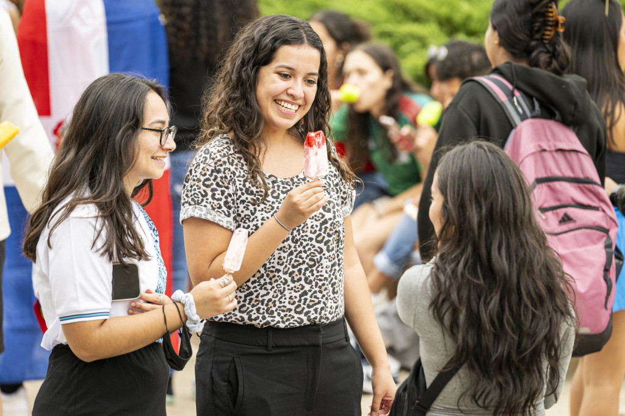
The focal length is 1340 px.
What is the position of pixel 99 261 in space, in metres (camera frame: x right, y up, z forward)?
(-0.60, -0.15, 3.79)

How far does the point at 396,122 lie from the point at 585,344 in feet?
17.8

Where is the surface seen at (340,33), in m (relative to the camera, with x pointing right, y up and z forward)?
(0.27, 1.63, 12.54)

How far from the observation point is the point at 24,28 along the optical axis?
763cm

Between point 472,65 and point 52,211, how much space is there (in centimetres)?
740

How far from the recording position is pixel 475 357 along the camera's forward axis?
13.9 feet

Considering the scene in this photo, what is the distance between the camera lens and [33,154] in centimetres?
581

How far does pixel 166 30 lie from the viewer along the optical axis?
370 inches

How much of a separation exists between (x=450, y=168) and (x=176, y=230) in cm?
517

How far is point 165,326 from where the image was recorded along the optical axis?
13.0 feet

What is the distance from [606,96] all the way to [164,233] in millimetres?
2864

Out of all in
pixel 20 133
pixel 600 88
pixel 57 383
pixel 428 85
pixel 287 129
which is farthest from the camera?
pixel 428 85

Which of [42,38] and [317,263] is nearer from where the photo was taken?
[317,263]

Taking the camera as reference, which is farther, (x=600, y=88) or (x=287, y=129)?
(x=600, y=88)

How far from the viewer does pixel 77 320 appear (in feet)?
12.2

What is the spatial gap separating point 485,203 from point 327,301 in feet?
2.14

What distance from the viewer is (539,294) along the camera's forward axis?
14.2 ft

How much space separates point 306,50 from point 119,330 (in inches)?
50.5

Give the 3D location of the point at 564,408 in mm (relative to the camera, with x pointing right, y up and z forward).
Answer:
(1649, -1314, 8742)

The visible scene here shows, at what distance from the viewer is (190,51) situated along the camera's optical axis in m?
9.34

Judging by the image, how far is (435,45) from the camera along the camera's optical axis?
58.8 ft

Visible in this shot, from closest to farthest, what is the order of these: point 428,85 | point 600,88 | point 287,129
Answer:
point 287,129, point 600,88, point 428,85

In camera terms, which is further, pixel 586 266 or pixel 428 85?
pixel 428 85
